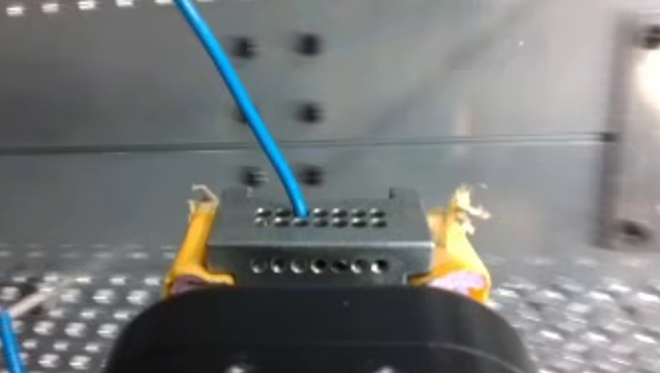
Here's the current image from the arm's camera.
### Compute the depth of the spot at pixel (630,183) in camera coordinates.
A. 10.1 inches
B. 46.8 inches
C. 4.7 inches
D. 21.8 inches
A

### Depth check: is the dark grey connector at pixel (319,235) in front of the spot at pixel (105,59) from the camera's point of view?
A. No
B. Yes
B

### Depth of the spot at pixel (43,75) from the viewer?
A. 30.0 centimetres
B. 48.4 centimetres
A

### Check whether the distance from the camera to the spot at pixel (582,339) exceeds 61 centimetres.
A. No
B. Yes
A

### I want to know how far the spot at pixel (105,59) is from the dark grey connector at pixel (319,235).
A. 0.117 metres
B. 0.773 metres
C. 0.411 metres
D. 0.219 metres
D

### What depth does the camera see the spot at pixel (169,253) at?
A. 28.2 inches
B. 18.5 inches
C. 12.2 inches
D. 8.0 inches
C

